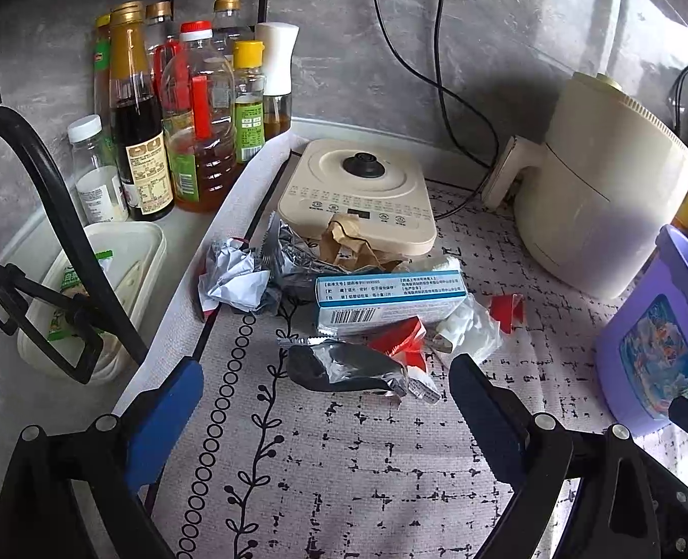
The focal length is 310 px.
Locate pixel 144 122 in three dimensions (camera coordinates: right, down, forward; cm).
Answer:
(-19.6, -15.6, 23.3)

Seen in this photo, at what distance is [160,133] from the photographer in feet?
0.847

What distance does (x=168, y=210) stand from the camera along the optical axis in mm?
319

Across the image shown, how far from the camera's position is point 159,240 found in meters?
0.267

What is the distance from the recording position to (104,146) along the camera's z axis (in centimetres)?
23.3

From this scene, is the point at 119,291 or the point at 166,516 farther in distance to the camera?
the point at 119,291

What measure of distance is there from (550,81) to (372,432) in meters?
0.532

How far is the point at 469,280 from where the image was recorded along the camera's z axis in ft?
1.049

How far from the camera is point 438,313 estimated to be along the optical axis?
226 mm

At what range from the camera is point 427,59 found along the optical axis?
1.154ft

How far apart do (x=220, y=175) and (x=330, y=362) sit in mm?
245

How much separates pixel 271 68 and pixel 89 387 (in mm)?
399

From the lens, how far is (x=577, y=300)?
1.072ft

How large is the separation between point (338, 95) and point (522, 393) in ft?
1.472

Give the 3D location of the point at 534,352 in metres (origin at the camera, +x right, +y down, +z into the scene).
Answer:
(0.193, 0.074, 0.266)

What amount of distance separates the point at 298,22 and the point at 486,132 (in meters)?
0.331

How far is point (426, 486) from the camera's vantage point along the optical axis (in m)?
0.174

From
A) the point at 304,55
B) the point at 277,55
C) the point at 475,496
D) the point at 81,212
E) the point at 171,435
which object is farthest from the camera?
the point at 304,55

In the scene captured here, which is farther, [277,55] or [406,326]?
[277,55]

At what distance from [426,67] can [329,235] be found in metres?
0.321

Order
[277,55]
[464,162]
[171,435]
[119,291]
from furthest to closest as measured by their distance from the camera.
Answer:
[464,162], [277,55], [119,291], [171,435]

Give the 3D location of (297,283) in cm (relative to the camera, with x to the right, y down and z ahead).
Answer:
(-3.6, 0.3, 23.8)
